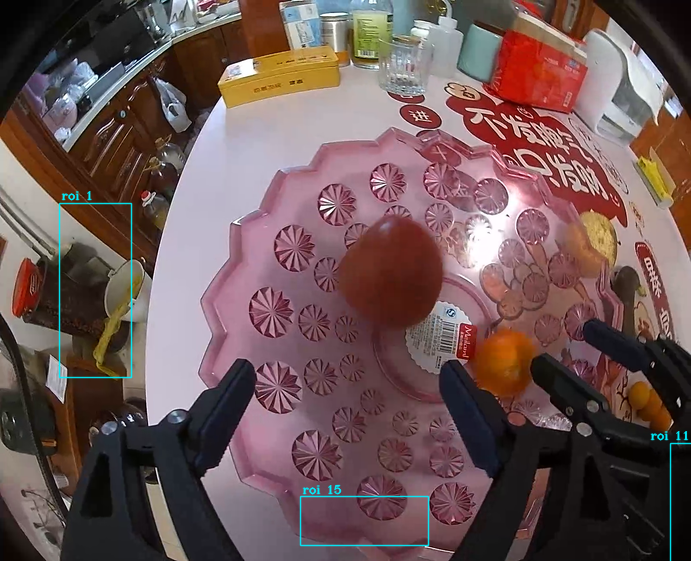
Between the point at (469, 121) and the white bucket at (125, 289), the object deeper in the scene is the white bucket at (125, 289).
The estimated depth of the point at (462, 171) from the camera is 177 millimetres.
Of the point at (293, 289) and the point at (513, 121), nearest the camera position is the point at (293, 289).
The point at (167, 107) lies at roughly 932 millimetres from the camera.
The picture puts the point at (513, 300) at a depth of 187 millimetres.
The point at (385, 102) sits 297 millimetres from the camera.
